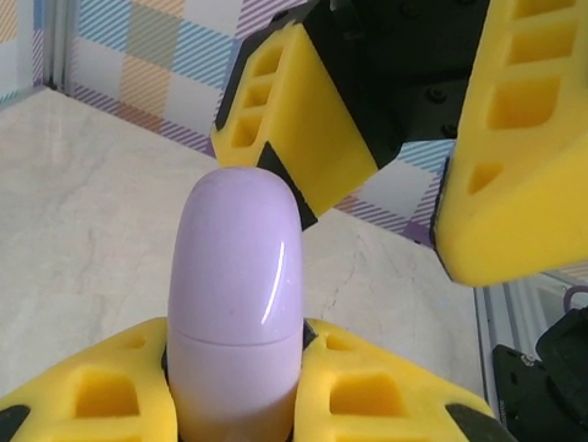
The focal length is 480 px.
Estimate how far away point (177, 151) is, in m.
0.732
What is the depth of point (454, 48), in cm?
14.1
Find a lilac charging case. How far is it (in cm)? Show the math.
Position in the image: (237, 293)
Endpoints: (167, 312), (302, 316)
Span in the image = sqrt((302 - 167)^2 + (316 - 312)^2) = 135 px
Physical span ≈ 1.9 cm
Depth = focal length * physical span / span in the image = 480 * 1.9 / 135 = 6.8 cm
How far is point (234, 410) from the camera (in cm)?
6.3
